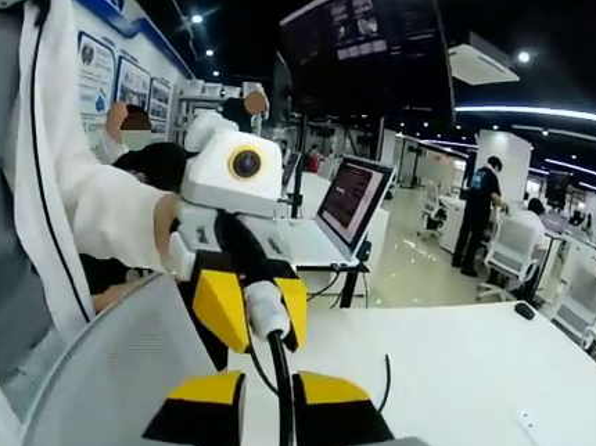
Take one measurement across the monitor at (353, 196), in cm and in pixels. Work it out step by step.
True size ~ 23.8 cm
Edges: (333, 240), (370, 161)
Size in pixels = sqrt((370 - 333)**2 + (240 - 161)**2) = 87 px
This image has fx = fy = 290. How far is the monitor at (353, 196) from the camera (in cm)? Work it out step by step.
Distance = focal length * true size / size in pixels = 290 * 23.8 / 87 = 79.3 cm
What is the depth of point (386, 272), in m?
3.04
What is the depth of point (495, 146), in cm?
450.1
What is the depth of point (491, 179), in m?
2.80
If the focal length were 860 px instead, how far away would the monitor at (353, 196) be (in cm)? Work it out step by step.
Distance = focal length * true size / size in pixels = 860 * 23.8 / 87 = 235.3 cm
